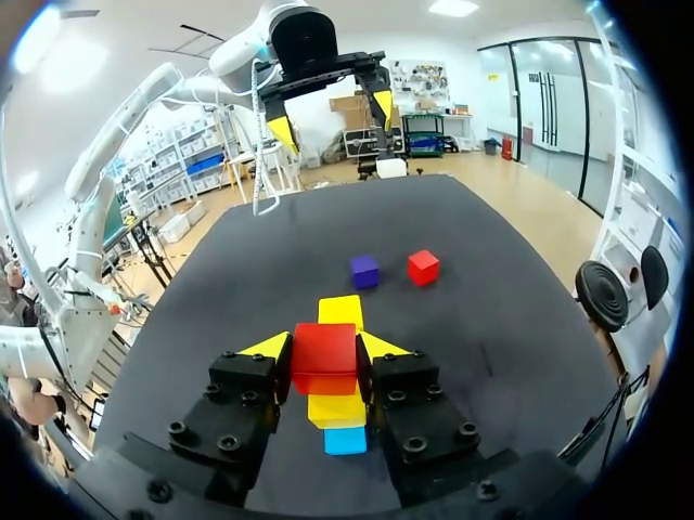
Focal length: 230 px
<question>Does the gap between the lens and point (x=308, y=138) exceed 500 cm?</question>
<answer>no</answer>
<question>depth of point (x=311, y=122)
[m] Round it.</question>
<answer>about 3.60 m</answer>
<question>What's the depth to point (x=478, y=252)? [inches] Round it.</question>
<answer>about 12 in</answer>
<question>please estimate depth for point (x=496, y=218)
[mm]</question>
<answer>about 368 mm</answer>
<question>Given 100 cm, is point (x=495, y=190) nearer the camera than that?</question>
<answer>no</answer>
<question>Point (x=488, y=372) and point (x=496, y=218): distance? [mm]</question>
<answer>about 326 mm</answer>
